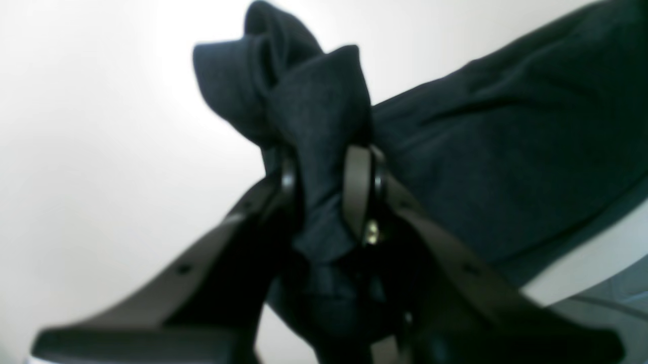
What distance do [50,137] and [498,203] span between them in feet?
0.986

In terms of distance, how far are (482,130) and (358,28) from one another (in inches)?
3.85

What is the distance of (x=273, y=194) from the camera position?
9.7cm

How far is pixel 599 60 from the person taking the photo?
14.7cm

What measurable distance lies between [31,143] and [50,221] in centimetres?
5.7

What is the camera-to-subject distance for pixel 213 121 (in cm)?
18.2

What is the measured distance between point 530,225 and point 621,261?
6.9 centimetres

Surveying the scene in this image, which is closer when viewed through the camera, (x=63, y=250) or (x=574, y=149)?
(x=574, y=149)

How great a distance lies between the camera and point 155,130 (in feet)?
0.608

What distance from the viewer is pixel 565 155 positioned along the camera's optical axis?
0.155 meters

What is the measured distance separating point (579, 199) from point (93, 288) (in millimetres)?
331

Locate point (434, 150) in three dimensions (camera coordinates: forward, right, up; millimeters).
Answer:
(160, 61, 20)

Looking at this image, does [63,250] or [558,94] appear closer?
[558,94]

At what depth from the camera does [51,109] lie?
0.188 meters

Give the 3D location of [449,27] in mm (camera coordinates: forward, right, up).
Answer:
(168, 74, 97)

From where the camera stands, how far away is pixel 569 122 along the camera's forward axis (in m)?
0.154

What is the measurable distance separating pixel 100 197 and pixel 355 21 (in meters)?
0.211

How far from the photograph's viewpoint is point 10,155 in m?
0.194

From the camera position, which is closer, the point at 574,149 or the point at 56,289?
the point at 574,149

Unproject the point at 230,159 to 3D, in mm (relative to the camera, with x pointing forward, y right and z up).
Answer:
(185, -66, 17)

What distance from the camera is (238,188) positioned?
0.610ft
